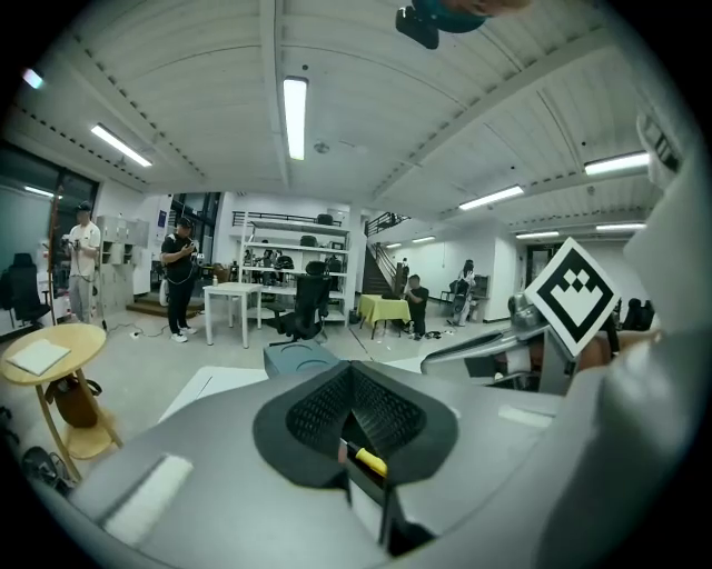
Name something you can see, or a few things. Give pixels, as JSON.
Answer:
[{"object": "yellow handle", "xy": [368, 459]}]

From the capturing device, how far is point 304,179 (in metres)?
3.04

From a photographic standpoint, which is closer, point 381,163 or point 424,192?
point 381,163

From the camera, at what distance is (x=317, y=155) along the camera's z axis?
7.395 feet

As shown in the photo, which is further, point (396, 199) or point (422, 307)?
point (396, 199)

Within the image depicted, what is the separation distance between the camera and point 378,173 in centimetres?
270.8

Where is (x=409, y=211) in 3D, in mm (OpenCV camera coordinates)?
(1464, -1729, 3858)

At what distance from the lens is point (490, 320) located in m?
3.70

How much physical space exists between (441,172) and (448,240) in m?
3.18

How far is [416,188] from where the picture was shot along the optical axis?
9.842ft

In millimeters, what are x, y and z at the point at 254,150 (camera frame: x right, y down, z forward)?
(-1526, -2070, 2027)

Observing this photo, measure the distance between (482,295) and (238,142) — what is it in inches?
241.43

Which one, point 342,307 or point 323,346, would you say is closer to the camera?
point 323,346

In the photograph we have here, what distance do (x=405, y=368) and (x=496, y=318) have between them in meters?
5.20

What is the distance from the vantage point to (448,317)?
4167 millimetres

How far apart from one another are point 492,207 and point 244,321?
4457 mm

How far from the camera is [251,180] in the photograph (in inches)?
115.12

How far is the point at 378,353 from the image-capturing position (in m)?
2.12
